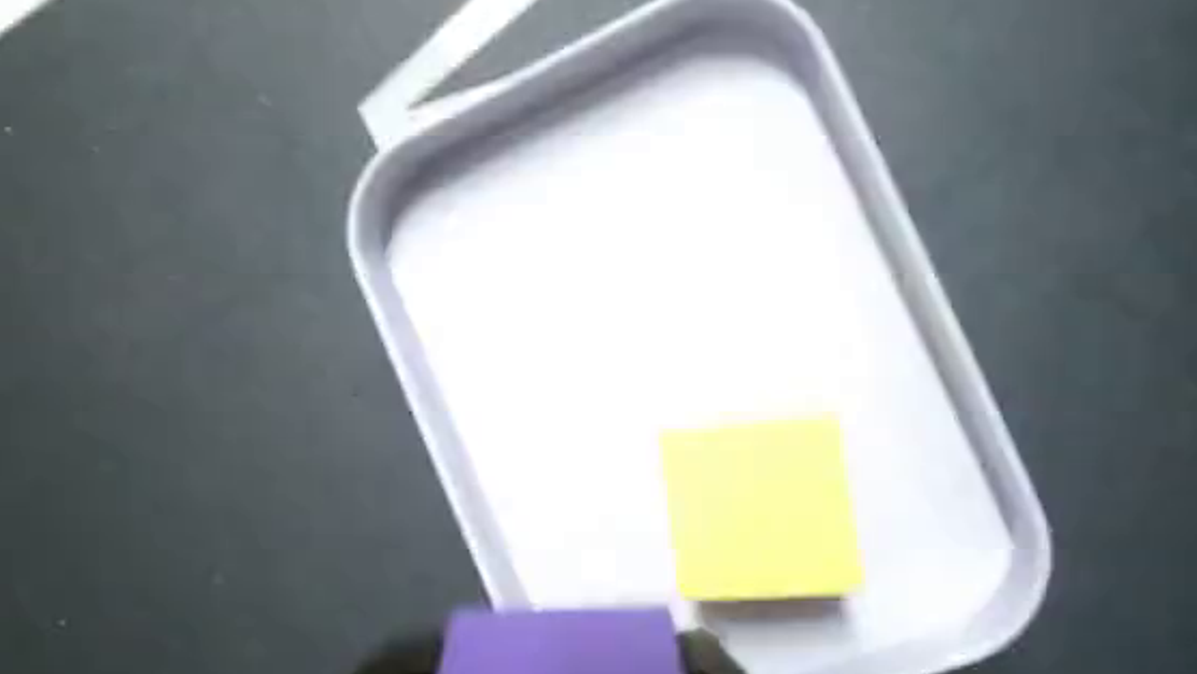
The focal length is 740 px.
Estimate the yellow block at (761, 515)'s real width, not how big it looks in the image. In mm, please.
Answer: 39 mm
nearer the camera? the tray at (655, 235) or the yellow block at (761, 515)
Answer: The yellow block
